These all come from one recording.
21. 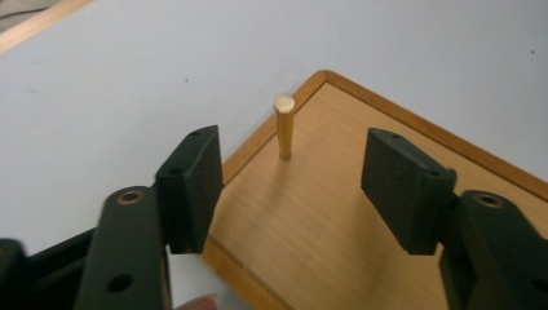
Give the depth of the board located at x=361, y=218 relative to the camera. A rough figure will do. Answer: 132 mm
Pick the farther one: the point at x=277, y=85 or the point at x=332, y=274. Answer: the point at x=277, y=85
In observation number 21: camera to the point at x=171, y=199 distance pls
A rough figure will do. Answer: 77 mm
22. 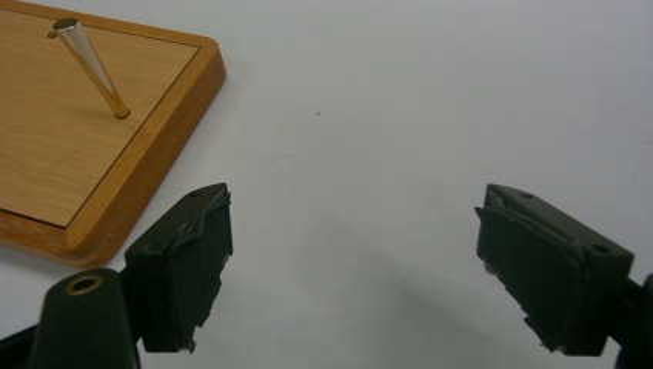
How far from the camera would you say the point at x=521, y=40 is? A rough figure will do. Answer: 209 mm
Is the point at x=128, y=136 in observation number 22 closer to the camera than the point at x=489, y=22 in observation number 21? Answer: yes
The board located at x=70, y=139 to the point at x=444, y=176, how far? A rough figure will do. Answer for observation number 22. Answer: 163 mm
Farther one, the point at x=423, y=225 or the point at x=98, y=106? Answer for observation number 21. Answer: the point at x=98, y=106
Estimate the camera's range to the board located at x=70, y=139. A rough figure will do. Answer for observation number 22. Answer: 138 mm
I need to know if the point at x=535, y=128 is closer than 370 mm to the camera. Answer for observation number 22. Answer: yes
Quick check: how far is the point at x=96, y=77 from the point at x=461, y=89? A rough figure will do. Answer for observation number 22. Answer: 174 mm
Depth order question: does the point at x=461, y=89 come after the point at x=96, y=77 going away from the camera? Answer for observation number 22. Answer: yes
